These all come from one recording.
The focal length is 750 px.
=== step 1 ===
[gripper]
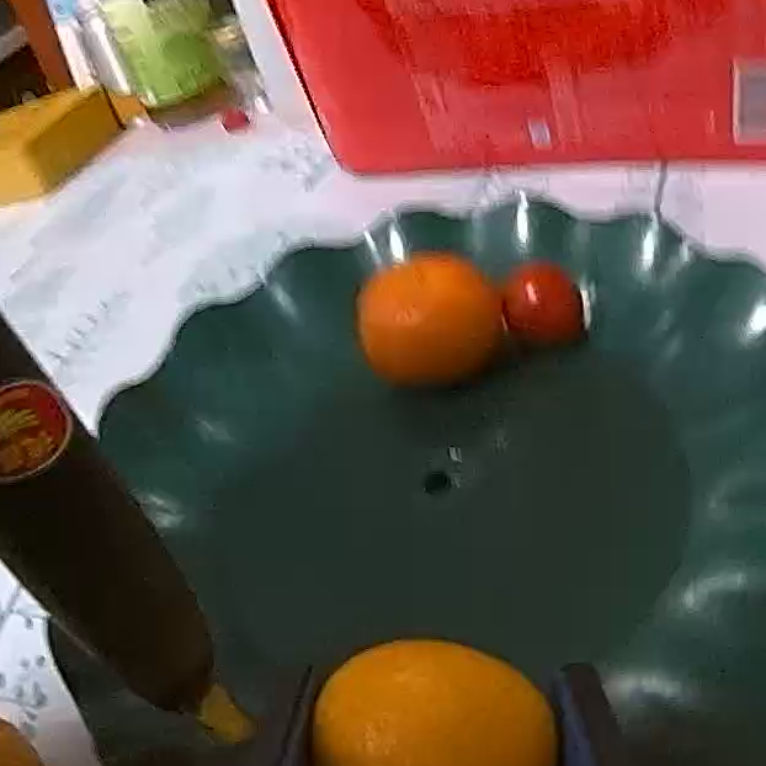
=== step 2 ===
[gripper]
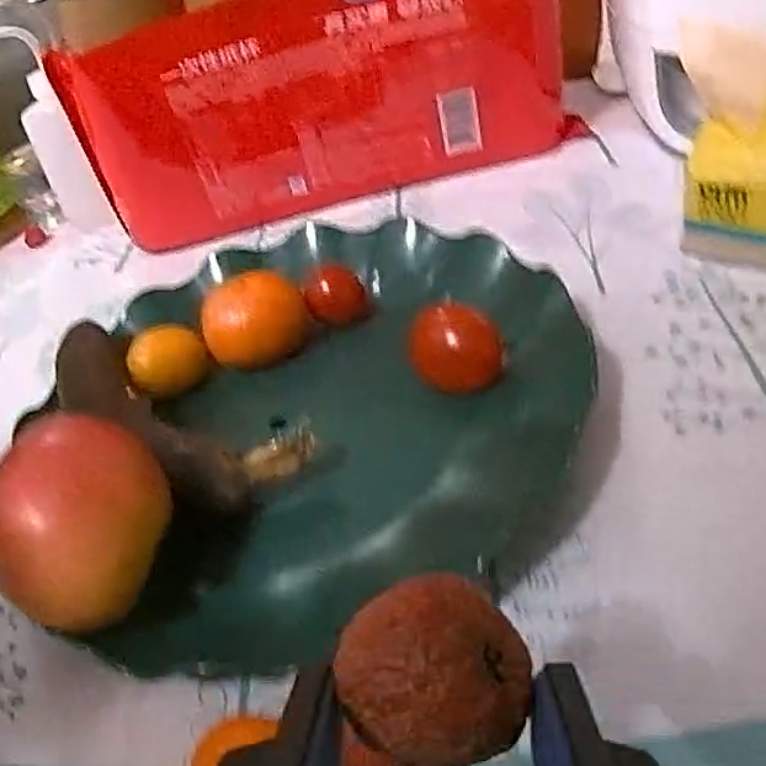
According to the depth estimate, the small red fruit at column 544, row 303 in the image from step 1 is 236 mm from the camera.
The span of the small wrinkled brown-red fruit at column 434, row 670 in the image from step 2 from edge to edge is 29 mm.
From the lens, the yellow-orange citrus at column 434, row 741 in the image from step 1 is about 99 mm away.
